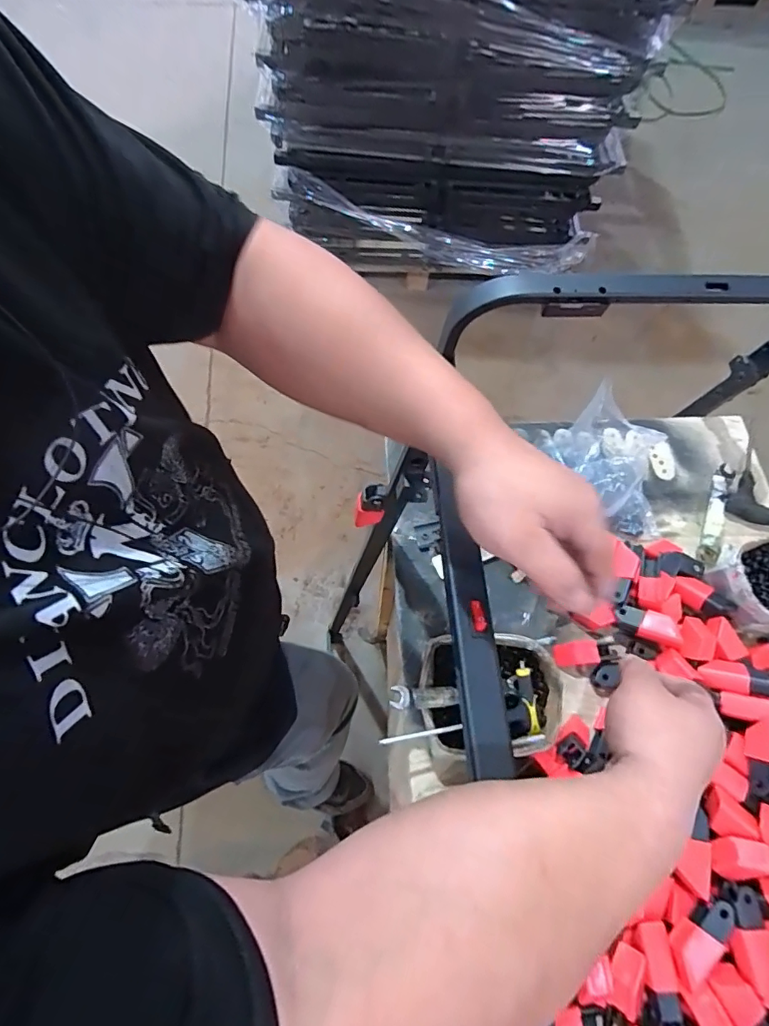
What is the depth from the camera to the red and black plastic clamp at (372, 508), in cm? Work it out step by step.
Edges: (373, 484), (367, 526)
Actual span across the view ≈ 5.6 cm
Span in the image = √((373 - 367)² + (526 - 484)²) = 42 px
Focal length ≈ 490 px
Depth = focal length × actual span / span in the image = 490 × 5.6 / 42 = 65.3 cm
